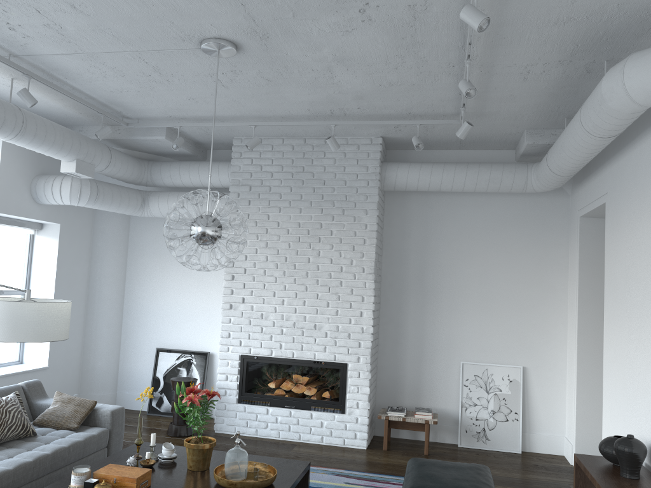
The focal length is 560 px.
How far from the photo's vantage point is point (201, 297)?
6818 millimetres

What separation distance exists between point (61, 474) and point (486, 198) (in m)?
4.78

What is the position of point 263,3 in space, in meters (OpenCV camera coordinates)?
(-0.36, -1.39, 3.25)

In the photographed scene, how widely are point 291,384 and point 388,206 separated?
2.25 m

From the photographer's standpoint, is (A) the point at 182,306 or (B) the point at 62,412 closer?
(B) the point at 62,412

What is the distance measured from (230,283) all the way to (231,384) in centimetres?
108

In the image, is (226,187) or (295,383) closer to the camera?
(295,383)

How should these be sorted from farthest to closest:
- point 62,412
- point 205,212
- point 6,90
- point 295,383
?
1. point 295,383
2. point 6,90
3. point 62,412
4. point 205,212

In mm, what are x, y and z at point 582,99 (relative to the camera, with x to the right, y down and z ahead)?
(2066, -1162, 4530)

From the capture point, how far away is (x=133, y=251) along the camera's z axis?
23.2ft

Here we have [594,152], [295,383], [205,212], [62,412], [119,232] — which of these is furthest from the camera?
[119,232]

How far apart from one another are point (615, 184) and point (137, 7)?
12.1 ft

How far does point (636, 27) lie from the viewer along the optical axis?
3.30m

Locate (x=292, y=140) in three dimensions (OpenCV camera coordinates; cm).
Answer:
(-36, -113, 611)

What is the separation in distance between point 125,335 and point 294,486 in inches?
165

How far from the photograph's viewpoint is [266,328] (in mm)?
6003

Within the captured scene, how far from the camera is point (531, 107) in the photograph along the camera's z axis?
15.7 feet

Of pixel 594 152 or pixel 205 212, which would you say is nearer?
pixel 205 212

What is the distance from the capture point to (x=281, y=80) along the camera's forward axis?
446 centimetres

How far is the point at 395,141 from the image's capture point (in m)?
6.11

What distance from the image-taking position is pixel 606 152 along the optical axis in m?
4.73

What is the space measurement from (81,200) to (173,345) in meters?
2.07

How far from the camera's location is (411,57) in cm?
389
